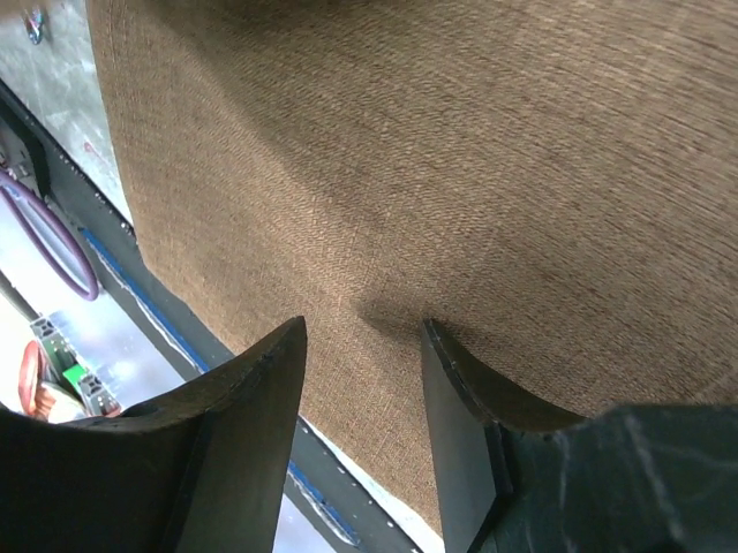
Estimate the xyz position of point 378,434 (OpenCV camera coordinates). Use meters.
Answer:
(0.000, 0.066, 0.187)

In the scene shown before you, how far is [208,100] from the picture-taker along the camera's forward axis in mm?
159

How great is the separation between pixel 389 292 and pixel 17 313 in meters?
0.976

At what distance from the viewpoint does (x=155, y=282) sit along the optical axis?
0.304 meters

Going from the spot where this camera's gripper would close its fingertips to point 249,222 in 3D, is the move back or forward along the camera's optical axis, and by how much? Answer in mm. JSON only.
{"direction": "forward", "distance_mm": 28}

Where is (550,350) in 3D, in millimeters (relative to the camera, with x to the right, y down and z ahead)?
(46, 20, 120)

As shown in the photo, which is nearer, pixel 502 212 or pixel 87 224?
pixel 502 212

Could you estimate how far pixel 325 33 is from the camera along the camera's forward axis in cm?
11.8

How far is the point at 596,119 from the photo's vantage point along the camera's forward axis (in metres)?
0.089

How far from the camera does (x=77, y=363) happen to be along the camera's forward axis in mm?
750

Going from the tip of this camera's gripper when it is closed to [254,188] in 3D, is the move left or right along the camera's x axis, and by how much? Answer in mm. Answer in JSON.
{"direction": "left", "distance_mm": 40}

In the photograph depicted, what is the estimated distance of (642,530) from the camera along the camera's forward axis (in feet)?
0.101

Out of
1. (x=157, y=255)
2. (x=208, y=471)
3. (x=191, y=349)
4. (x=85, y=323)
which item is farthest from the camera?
(x=85, y=323)

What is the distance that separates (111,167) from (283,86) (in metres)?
0.175

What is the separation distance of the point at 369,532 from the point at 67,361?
27.58 inches

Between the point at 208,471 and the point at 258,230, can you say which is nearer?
the point at 208,471

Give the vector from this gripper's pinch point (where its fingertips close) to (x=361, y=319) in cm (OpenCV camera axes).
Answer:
(-0.1, -0.2, 1.1)

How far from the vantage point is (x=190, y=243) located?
0.216m

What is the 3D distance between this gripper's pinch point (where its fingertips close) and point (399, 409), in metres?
0.042

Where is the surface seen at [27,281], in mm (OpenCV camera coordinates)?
(-497, 11, 634)

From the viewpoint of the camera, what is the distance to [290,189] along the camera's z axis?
152mm

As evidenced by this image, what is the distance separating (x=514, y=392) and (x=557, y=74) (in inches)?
2.50

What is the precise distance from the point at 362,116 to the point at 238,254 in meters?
0.097

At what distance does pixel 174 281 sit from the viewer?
0.247m

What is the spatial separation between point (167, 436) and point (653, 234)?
95 millimetres

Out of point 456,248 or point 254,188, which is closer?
point 456,248

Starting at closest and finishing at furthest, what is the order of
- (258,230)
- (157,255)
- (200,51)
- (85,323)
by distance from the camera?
(200,51), (258,230), (157,255), (85,323)
